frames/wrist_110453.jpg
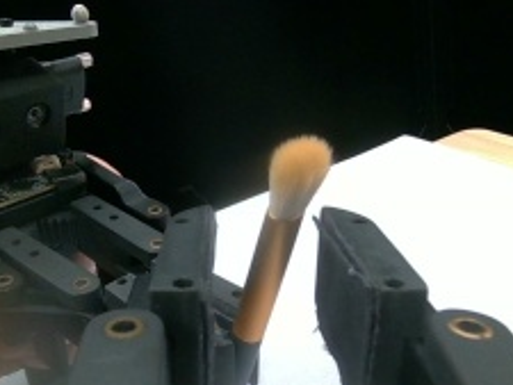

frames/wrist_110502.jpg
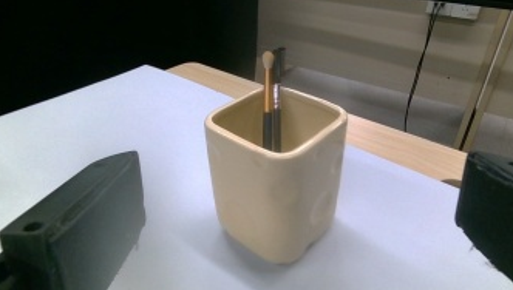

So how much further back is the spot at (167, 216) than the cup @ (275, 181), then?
about 104mm
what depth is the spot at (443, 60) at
about 1267mm
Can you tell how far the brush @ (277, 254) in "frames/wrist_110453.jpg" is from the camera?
about 91mm
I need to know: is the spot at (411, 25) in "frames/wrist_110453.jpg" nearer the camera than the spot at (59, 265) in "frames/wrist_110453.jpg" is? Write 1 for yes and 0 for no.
0
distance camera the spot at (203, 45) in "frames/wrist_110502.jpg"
about 1330mm
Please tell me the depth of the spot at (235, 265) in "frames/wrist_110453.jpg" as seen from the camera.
about 442mm
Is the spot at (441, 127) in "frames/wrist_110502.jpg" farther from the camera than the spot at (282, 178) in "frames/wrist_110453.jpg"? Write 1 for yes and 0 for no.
1
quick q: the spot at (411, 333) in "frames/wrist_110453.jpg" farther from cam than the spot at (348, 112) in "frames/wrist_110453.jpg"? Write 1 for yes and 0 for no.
0
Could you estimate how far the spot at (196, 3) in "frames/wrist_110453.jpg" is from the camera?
about 1159mm
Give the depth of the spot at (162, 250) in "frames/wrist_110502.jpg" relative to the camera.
about 281mm
